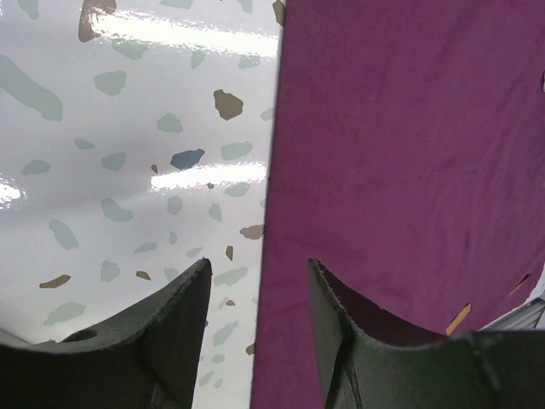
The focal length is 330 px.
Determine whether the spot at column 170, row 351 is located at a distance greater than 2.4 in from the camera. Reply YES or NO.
YES
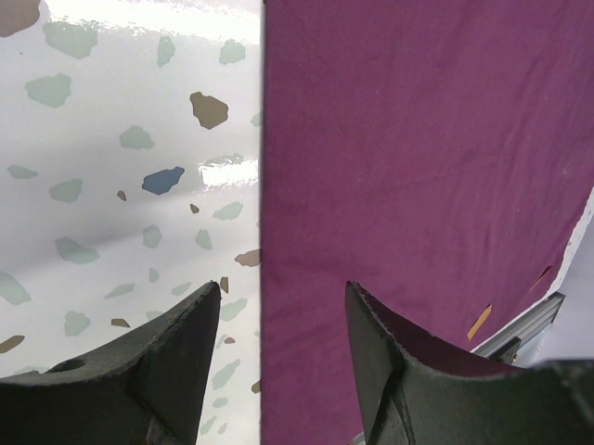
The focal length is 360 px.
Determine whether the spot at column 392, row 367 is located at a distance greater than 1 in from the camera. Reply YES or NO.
YES
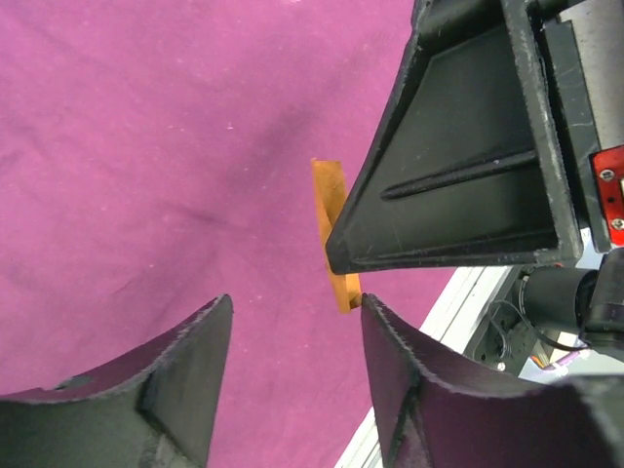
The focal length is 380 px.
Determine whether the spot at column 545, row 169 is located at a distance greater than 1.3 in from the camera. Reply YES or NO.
YES
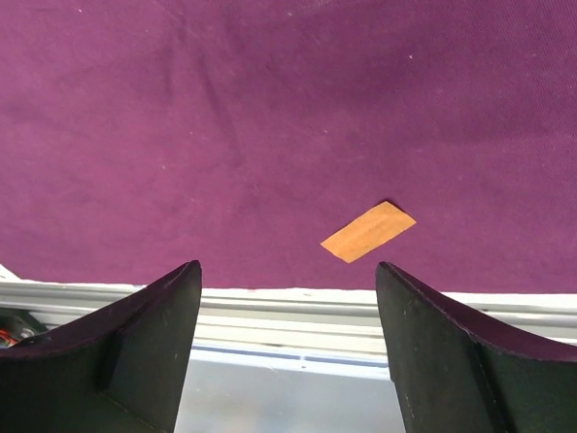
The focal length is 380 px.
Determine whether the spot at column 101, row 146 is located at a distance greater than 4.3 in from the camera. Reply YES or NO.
YES
